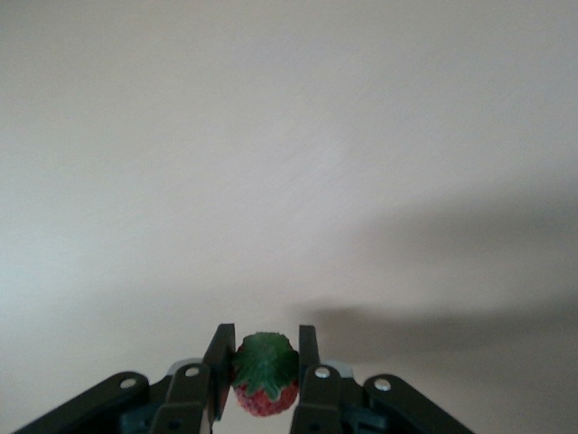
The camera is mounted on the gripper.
point (520, 292) observed depth:
17 cm
point (165, 339) observed depth:
25 cm
point (437, 177) observed depth:
18 cm
point (454, 384) observed depth:
18 cm
point (84, 136) observed depth:
27 cm
